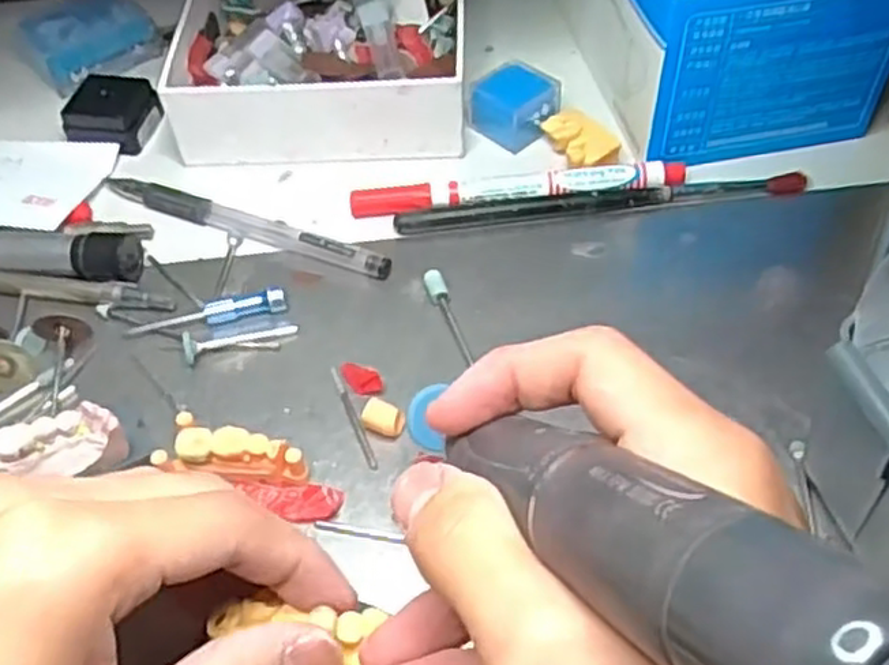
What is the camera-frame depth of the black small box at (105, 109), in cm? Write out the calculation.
Opposite edges: (60, 113), (163, 113)
Real size parallel to the image plane ≈ 4.7 cm
Size in pixels = 163 − 60 = 103 px
Focal length ≈ 870 px
Depth = focal length × real size ÷ size in pixels = 870 × 4.7 ÷ 103 = 39.7 cm
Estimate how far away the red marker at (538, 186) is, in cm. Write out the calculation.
Opposite edges: (350, 205), (686, 171)
Real size parallel to the image plane ≈ 13.8 cm
Size in pixels = √((686 − 350)² + (205 − 171)²) = 338 px
Depth = focal length × real size ÷ size in pixels = 870 × 13.8 ÷ 338 = 35.5 cm
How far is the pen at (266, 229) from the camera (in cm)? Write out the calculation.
Opposite edges: (106, 181), (391, 270)
Real size parallel to the image plane ≈ 12.1 cm
Size in pixels = √((391 − 106)² + (270 − 181)²) = 299 px
Depth = focal length × real size ÷ size in pixels = 870 × 12.1 ÷ 299 = 35.2 cm
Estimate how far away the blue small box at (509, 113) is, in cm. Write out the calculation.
Opposite edges: (535, 68), (489, 139)
Real size parallel to the image plane ≈ 3.7 cm
Size in pixels = √((535 − 489)² + (139 − 68)²) = 85 px
Depth = focal length × real size ÷ size in pixels = 870 × 3.7 ÷ 85 = 37.9 cm
